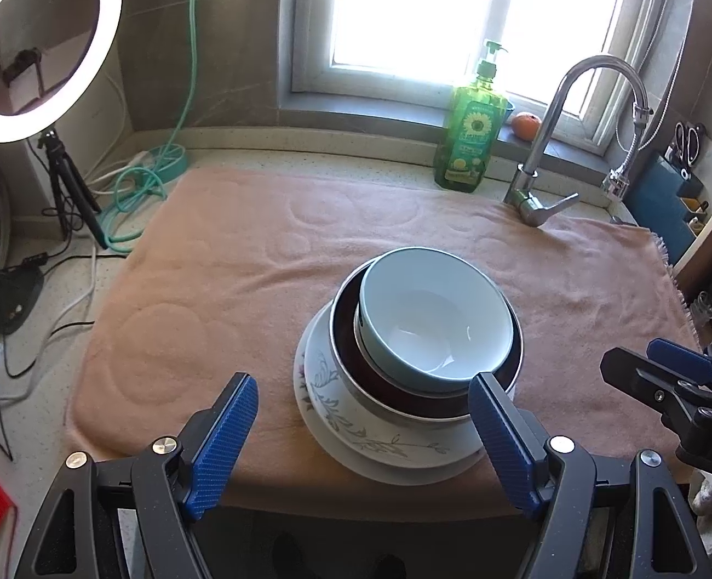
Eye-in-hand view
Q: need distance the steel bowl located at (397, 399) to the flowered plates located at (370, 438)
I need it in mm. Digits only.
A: 73
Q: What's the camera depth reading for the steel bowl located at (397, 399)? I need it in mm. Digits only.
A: 194
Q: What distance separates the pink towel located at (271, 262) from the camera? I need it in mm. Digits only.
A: 387
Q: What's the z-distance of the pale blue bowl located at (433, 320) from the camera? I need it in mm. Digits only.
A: 236
